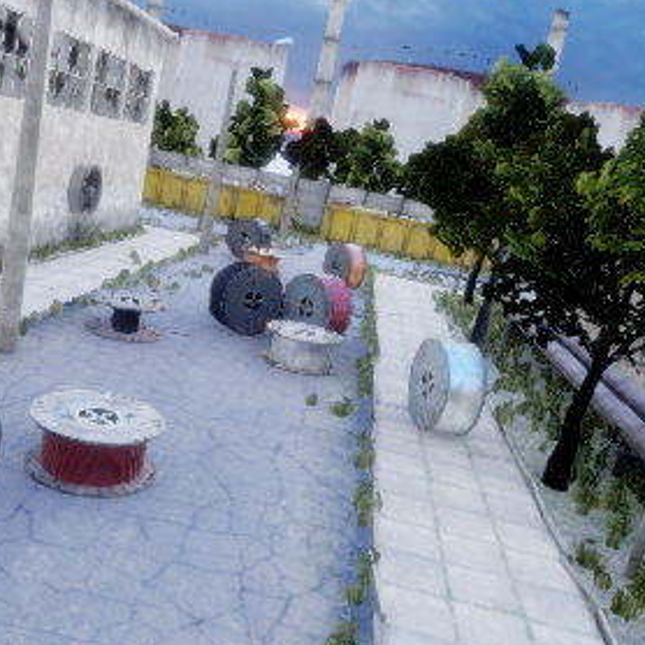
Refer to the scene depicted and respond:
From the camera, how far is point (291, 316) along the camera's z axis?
74.6ft

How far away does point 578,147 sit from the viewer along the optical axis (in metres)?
13.4

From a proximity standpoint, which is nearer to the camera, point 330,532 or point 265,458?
point 330,532

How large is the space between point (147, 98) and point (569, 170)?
90.6 ft

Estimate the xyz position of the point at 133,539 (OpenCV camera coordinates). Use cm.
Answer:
(-257, 293, 980)

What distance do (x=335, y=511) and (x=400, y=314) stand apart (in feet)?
61.4

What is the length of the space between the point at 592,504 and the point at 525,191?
6.17 m

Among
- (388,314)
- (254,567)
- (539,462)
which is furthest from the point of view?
(388,314)

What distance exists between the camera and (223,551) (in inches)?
397

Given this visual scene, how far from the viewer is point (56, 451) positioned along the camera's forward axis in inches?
423

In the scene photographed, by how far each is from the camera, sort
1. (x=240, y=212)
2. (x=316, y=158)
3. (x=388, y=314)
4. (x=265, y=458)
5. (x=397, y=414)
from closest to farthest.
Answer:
1. (x=265, y=458)
2. (x=397, y=414)
3. (x=388, y=314)
4. (x=240, y=212)
5. (x=316, y=158)

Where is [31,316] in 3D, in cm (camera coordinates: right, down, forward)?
(-747, -14, 1830)

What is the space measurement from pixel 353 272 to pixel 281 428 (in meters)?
17.9

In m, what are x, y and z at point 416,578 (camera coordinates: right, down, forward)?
(1.27, 3.60, 10.59)

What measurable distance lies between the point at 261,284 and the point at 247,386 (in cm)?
504

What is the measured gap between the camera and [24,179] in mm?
14944

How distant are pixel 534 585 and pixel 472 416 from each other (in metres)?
5.30

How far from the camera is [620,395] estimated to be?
20011mm

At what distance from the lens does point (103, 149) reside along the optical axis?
31.2m

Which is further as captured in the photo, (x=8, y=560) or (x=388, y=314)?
(x=388, y=314)

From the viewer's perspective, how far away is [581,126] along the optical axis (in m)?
15.1

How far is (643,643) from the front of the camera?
408 inches

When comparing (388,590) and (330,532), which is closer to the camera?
(388,590)
